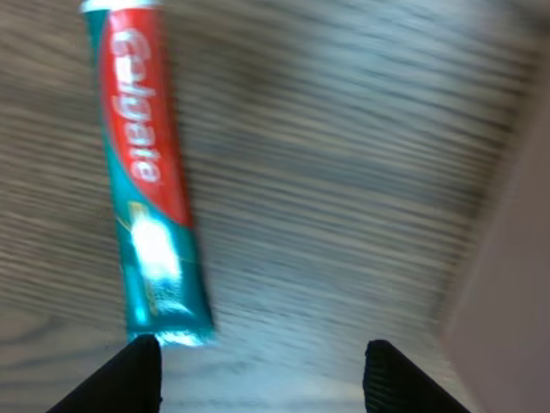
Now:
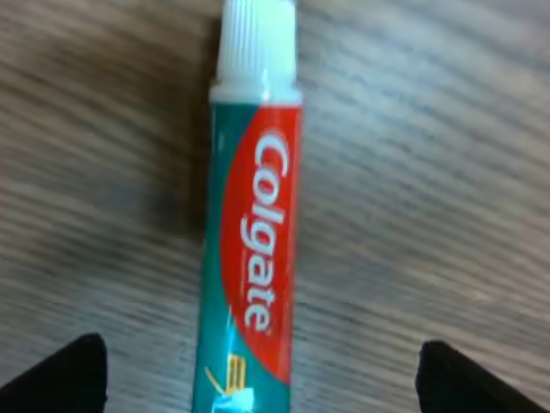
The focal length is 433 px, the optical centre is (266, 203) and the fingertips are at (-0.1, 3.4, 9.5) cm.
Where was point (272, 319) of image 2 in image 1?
[160, 172]
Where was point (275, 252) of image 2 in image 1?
[152, 120]
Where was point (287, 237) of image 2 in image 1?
[161, 107]
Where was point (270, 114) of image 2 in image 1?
[126, 15]
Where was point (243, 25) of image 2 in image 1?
out of view
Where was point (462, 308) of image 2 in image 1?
[325, 163]
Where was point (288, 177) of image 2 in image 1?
[153, 62]
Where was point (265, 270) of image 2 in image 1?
[143, 134]
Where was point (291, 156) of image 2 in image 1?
[153, 46]
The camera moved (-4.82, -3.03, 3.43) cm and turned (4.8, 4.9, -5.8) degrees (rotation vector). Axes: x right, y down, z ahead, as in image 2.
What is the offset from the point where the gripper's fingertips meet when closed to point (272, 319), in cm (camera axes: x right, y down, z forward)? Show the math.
Match in image 1: (160, 172)
Lens distortion: small
Corrected for the turn = (160, 172) rotated by (-4.8, -4.9, 5.8) degrees = (122, 195)
Shift in x = 122 − 272 = -150 px
Pixels from centre = 122 − 266 = -144 px
Depth = (focal length × move right − pixels from centre × move ahead) / shift = (433 × (-4.82) − (-144) × 3.43) / (-150) = (-2087.06 − (-493.92)) / (-150) = -1593.14 / (-150) = 10.6 cm
Right of the camera = (x − centre x) × depth / focal length = (272 − 266) × 10.6 / 433 = 0.1 cm
Down from the camera = (y − centre y) × depth / focal length = (319 − 203) × 10.6 / 433 = 2.8 cm
From the fingertips = (right, down, depth) − fingertips = (0.1, 2.8, 10.6) − (-0.1, 3.4, 9.5) = (0.2, -0.6, 1.1) cm
Would closing now pinch that exact spot? maybe
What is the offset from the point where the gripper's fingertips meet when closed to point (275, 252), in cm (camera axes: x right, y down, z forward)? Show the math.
Match in image 1: (152, 120)
Lens distortion: small
Corrected for the turn = (152, 120) rotated by (-4.8, -4.9, 5.8) degrees = (121, 142)
Shift in x = 121 − 275 = -154 px
Pixels from centre = 121 − 266 = -145 px
Depth = (focal length × move right − pixels from centre × move ahead) / shift = (433 × (-4.82) − (-145) × 3.43) / (-154) = (-2087.06 − (-497.35)) / (-154) = -1589.71 / (-154) = 10.3 cm
Right of the camera = (x − centre x) × depth / focal length = (275 − 266) × 10.3 / 433 = 0.2 cm
Down from the camera = (y − centre y) × depth / focal length = (252 − 203) × 10.3 / 433 = 1.2 cm
From the fingertips = (right, down, depth) − fingertips = (0.2, 1.2, 10.3) − (-0.1, 3.4, 9.5) = (0.3, -2.2, 0.8) cm
Would closing now pinch that exact spot? no
